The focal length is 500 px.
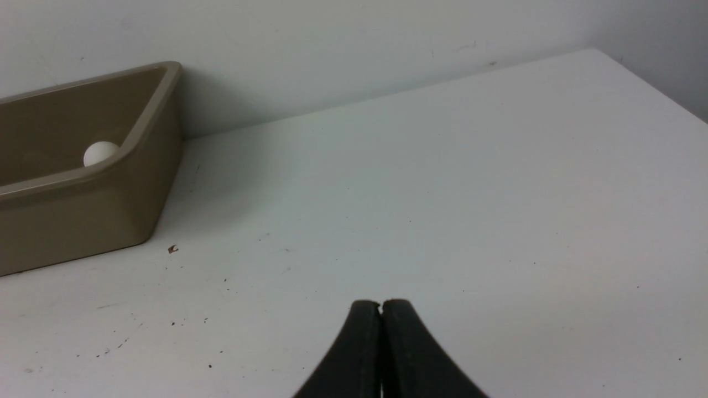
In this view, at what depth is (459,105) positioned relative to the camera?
521 mm

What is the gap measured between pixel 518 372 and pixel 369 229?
159mm

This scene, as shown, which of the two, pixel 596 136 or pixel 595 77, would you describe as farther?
pixel 595 77

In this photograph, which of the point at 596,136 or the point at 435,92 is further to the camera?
the point at 435,92

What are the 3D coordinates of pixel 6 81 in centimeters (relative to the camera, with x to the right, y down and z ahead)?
(-38.1, -13.5, 53.3)

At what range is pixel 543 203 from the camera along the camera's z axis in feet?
1.224

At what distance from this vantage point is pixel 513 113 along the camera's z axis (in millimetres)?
485

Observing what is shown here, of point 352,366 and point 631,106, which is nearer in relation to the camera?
point 352,366

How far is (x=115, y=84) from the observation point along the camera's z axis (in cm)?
52.3

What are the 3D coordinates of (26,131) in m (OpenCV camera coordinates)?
(-0.362, -0.082, 0.540)

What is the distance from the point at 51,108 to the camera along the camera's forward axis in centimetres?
52.9

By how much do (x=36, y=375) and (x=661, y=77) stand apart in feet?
2.272

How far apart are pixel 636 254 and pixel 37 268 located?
466 millimetres

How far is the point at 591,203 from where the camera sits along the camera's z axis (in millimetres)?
363

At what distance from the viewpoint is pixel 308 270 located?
1.192 ft

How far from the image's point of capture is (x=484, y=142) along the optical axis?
0.455 meters

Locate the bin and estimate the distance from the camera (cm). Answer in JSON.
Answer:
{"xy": [82, 221], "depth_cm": 39.2}

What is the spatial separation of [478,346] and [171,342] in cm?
19.8
